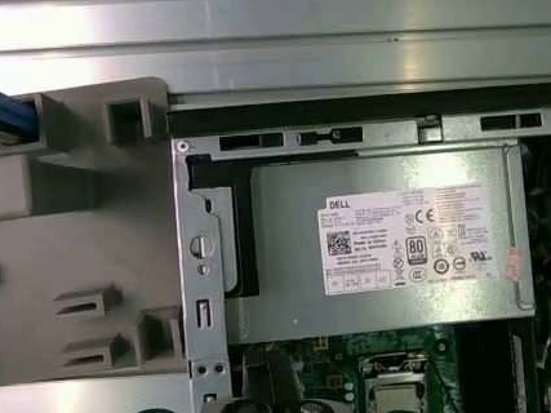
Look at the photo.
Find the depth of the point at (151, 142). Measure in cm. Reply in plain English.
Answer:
Maybe 36.7 centimetres.
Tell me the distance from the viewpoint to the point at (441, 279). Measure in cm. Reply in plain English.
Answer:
Its depth is about 23.2 centimetres.
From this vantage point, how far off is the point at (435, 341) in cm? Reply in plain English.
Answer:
The point at (435, 341) sits about 37.8 centimetres away.
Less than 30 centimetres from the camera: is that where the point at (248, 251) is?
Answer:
yep
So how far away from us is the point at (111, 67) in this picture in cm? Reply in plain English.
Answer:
Roughly 36.9 centimetres.
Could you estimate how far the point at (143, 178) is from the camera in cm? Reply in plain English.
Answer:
Approximately 36.8 centimetres.
